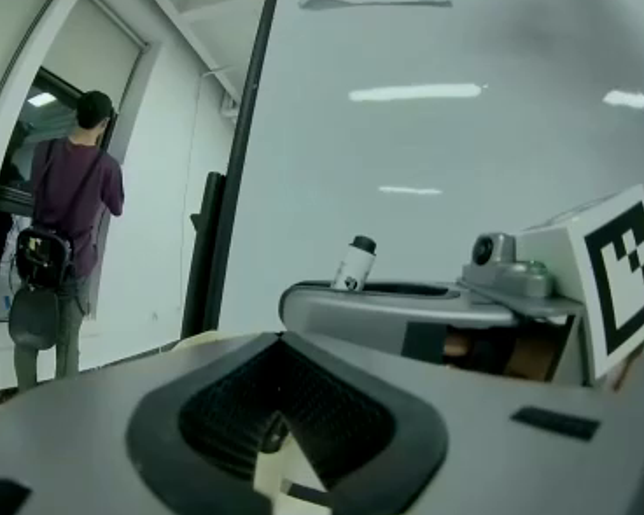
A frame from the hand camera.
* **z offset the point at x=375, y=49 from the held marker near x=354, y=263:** 4 inches
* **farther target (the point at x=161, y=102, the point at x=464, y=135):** the point at x=161, y=102
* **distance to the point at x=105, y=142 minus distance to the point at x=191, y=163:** -27 inches
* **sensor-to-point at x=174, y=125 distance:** 67 inches
